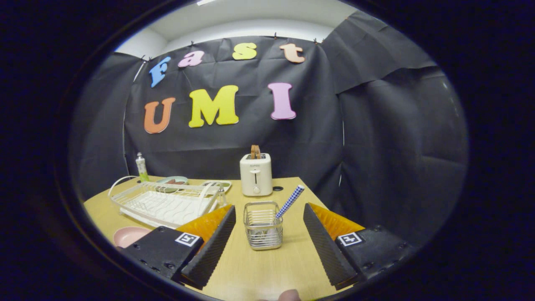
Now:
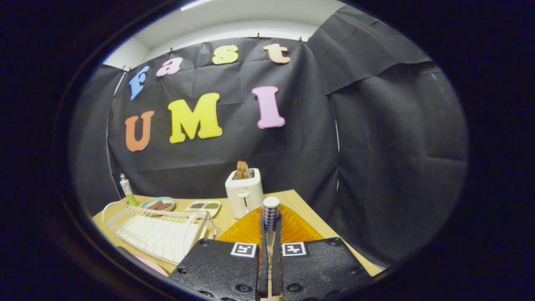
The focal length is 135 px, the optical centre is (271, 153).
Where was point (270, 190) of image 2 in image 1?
[277, 176]
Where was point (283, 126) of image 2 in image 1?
[293, 119]
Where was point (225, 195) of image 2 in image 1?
[236, 175]
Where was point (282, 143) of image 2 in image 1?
[292, 134]
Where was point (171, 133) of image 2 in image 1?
[191, 118]
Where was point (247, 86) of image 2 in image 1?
[264, 81]
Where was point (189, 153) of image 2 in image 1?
[206, 137]
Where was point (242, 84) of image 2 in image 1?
[259, 79]
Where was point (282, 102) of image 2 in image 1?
[295, 98]
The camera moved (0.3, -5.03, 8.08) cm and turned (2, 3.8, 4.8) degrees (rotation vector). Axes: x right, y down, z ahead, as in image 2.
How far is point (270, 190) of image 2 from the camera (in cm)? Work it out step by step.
In image 1: (277, 176)
Lens distortion: too large to triangulate
Estimated depth ≈ 79.4 cm
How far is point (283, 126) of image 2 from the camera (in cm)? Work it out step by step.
In image 1: (293, 119)
Lens distortion: too large to triangulate
Estimated depth ≈ 78.4 cm
